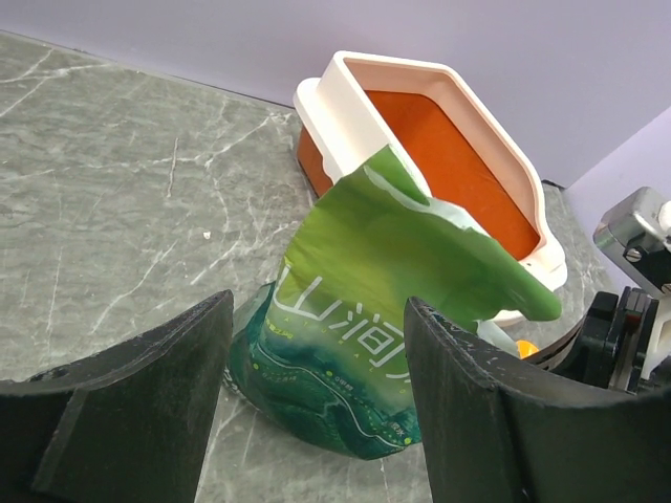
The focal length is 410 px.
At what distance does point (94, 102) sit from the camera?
51.7 centimetres

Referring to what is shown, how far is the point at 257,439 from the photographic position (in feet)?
1.237

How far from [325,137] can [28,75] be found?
0.373 meters

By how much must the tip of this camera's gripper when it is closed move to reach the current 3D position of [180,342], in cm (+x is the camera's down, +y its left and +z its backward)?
(0.4, 3.2, 4.9)

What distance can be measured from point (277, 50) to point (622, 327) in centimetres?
58.0

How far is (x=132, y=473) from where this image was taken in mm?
78

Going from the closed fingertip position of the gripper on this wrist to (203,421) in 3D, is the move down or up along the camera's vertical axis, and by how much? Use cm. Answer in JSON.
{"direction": "down", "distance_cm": 3.1}

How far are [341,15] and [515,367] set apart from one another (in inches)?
24.24

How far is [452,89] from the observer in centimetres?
62.1

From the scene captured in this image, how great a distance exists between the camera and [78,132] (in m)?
0.482

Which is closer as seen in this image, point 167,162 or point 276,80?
point 167,162

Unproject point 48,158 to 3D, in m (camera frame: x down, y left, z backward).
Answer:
(-0.105, 0.314, -0.447)

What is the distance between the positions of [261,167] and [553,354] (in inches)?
17.55

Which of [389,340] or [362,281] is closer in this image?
[362,281]

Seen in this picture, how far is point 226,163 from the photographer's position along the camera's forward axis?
0.552 m

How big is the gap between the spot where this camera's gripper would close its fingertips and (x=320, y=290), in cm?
9.5

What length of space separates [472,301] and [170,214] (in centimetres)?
36.8

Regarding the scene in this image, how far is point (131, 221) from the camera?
1.464 feet

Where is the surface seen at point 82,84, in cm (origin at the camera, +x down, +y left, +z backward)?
(-22.0, 32.6, -52.5)

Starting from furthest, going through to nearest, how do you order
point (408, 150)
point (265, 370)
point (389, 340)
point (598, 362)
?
point (408, 150) → point (265, 370) → point (389, 340) → point (598, 362)

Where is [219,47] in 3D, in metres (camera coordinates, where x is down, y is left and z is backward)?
(-0.303, 0.168, -0.597)

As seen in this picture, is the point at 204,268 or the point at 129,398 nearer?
the point at 129,398

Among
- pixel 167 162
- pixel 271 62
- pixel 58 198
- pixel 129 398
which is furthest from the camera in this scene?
pixel 271 62

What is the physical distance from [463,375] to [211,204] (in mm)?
466

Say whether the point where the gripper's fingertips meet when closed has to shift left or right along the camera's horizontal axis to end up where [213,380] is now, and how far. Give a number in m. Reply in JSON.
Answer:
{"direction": "left", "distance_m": 0.032}

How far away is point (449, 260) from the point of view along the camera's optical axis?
0.689ft

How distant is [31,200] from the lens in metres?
0.413
